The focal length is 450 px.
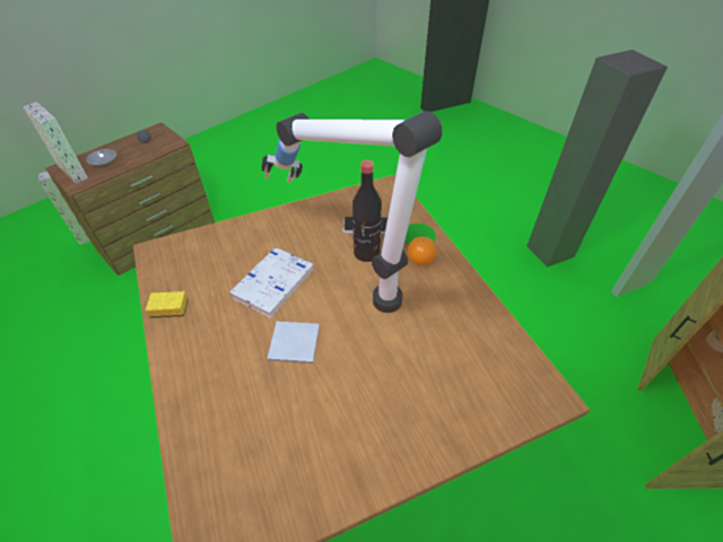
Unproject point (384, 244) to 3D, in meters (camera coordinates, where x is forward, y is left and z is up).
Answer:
(1.006, -0.051, 0.059)

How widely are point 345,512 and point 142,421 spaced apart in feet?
4.563

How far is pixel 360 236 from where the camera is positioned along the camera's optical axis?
1.211m

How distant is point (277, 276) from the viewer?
121.6 centimetres

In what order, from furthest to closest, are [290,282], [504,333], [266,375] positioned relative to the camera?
1. [290,282]
2. [504,333]
3. [266,375]

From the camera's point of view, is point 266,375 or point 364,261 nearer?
point 266,375

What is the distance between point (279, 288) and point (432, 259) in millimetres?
417

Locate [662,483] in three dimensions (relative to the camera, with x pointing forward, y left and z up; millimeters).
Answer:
(1666, -1107, -783)

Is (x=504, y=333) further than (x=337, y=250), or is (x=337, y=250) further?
(x=337, y=250)

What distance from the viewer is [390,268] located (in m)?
1.036

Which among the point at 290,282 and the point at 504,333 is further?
the point at 290,282

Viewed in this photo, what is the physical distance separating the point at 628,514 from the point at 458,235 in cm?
154.2

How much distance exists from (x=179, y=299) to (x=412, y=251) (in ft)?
2.033

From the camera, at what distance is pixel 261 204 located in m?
2.857

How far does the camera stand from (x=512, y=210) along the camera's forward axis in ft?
9.204

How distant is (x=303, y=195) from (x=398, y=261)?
1982 mm

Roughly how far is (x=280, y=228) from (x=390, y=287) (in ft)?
1.474

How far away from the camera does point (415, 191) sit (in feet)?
2.848

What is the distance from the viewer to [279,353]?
1.068m

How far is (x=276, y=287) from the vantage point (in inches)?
46.81

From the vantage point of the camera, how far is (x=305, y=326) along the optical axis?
1120mm

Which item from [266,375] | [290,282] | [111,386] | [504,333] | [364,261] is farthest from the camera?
[111,386]

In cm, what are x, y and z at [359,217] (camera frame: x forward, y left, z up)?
(116.4, 0.4, 13.8)
